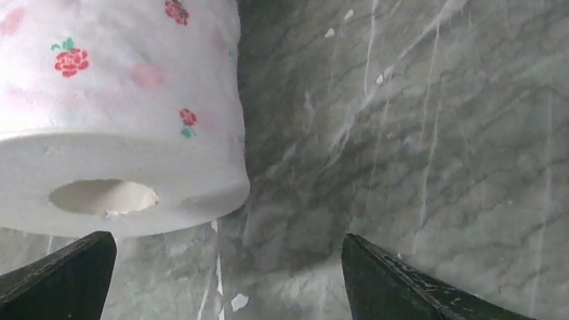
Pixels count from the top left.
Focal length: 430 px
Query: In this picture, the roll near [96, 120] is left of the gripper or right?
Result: left
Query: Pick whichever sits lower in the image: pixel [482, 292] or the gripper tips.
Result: pixel [482, 292]
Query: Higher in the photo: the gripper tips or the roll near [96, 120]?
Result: the roll near [96, 120]
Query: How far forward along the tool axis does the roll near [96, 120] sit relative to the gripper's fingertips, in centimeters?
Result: 0.5 cm
